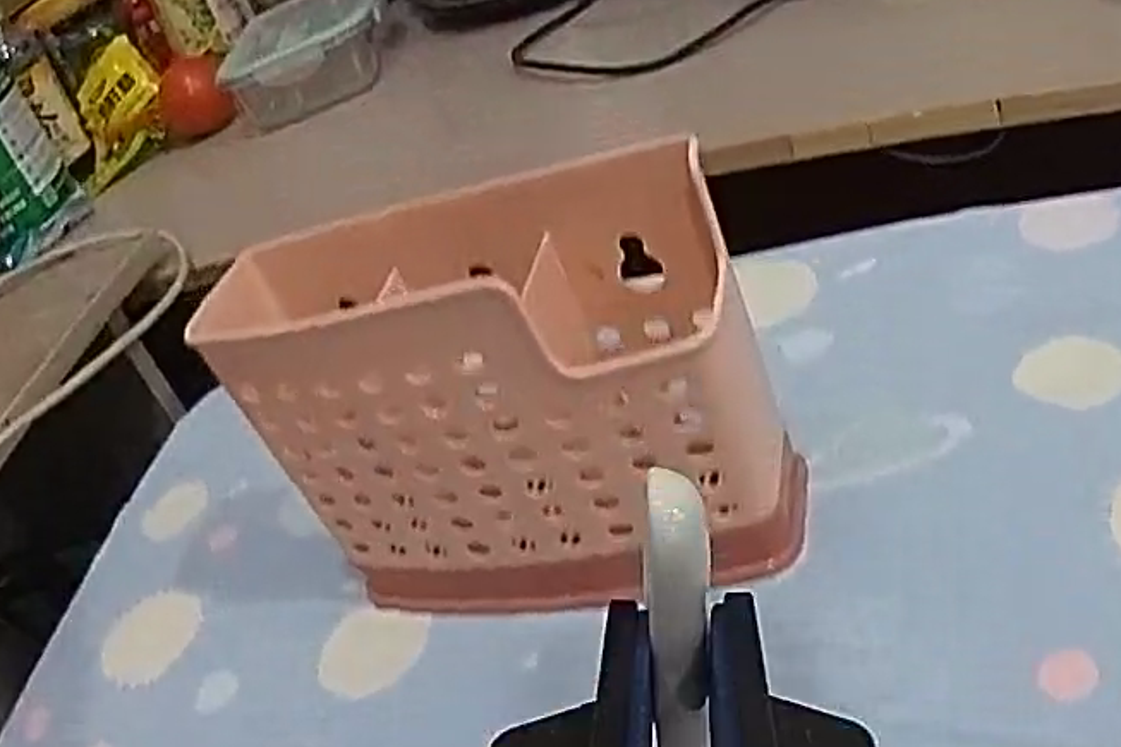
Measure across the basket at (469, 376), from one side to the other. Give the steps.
Actual size ≈ 15.7 cm
Edge pixels: (439, 197), (551, 606)
Apparent size = √((551 − 439)² + (606 − 197)²) = 424 px
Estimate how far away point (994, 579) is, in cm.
34.2
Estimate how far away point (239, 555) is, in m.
0.481
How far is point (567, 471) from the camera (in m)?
0.352
